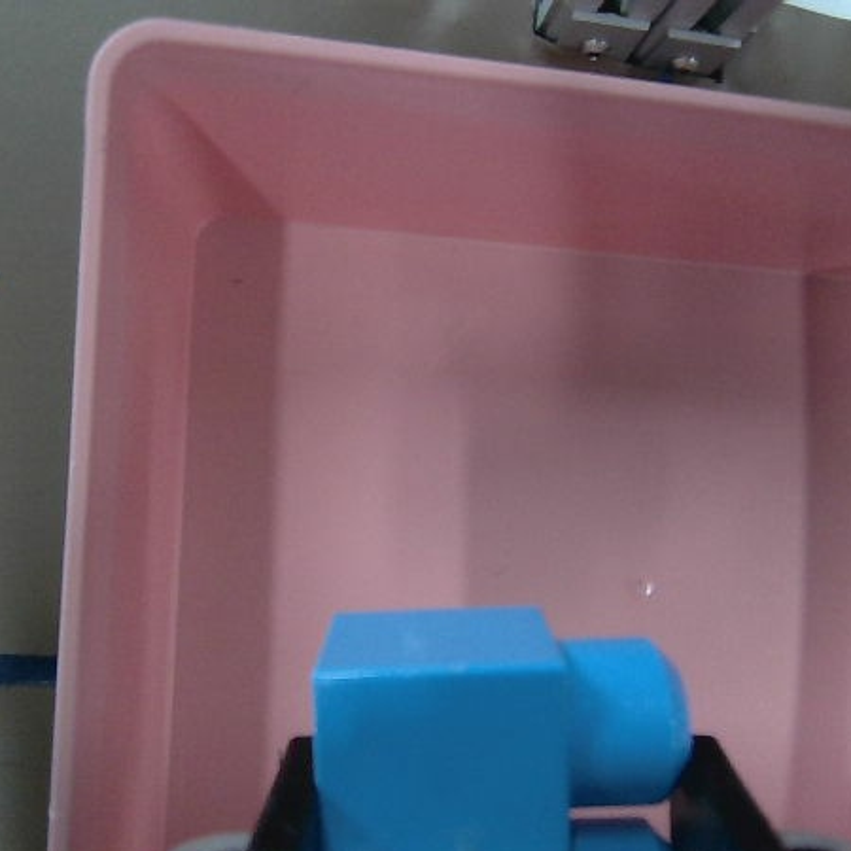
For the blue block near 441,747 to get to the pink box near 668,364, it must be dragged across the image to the right.
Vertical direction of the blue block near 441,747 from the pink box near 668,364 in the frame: down
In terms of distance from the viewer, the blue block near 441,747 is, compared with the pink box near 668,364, closer.
